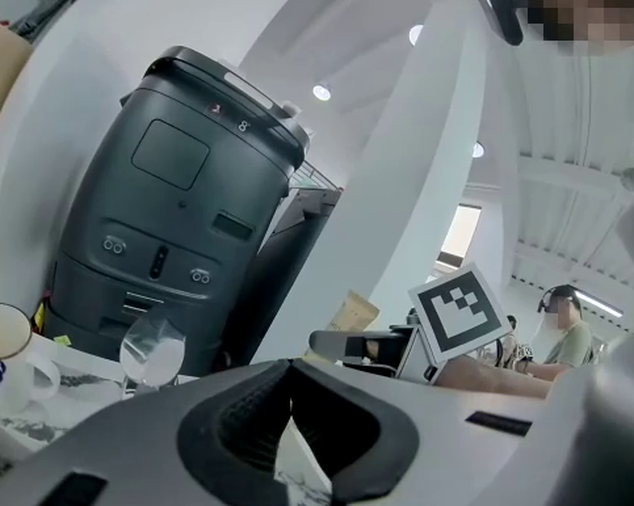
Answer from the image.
<question>Need the closer of point (238, 93) and point (299, 254) to the camera.
(1) point (299, 254) (2) point (238, 93)</question>
<answer>(2)</answer>
<question>distance from camera to point (285, 144)?
(1) 529 mm (2) 919 mm</question>
<answer>(1)</answer>
<question>Let me know the depth of point (298, 88).
(1) 2038 mm (2) 4436 mm</question>
<answer>(2)</answer>
<question>Point (361, 282) — depth?
(1) 401 mm (2) 227 mm</question>
<answer>(1)</answer>
<question>Depth of point (465, 241) from the viewer?
(1) 7124 mm (2) 3459 mm (3) 4964 mm (4) 10224 mm</question>
<answer>(3)</answer>
<question>What depth would a depth sensor at the camera report for point (462, 185)?
(1) 1790 mm (2) 486 mm (3) 932 mm</question>
<answer>(2)</answer>
